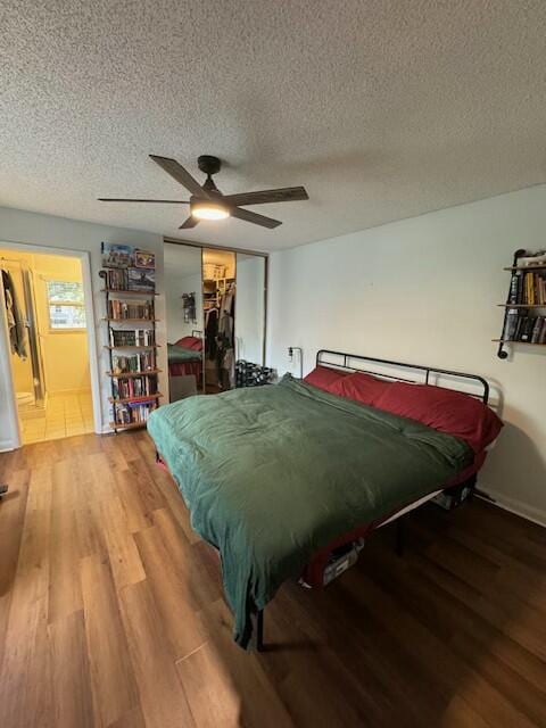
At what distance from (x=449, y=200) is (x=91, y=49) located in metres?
2.52

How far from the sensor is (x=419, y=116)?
4.69ft

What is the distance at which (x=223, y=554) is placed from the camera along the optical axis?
52.4 inches

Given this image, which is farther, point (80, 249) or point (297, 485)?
point (80, 249)

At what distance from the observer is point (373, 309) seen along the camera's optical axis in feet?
10.9

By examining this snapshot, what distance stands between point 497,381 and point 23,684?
3.27m

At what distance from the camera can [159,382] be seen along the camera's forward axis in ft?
13.0

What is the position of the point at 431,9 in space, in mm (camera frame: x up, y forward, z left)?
(1111, 943, -497)

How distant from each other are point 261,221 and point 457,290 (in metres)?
1.80

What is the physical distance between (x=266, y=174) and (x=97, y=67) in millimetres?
1078

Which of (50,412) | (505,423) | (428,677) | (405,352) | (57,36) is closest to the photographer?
(57,36)

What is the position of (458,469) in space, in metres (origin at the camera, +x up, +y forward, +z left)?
(-0.67, 1.92, -1.19)

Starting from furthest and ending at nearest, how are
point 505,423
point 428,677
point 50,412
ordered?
point 50,412 > point 505,423 > point 428,677

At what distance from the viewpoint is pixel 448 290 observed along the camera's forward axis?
267 centimetres

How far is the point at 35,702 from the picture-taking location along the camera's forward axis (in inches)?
45.4

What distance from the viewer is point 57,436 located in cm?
352

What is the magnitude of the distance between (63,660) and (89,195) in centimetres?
298

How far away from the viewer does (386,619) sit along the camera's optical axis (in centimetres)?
151

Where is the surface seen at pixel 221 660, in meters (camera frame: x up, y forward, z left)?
(-1.30, 1.32, 0.23)

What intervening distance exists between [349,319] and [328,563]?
8.91 ft

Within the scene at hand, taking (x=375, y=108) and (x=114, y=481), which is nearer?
(x=375, y=108)

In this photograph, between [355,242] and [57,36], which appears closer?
[57,36]

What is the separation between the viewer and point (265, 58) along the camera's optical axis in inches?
44.4
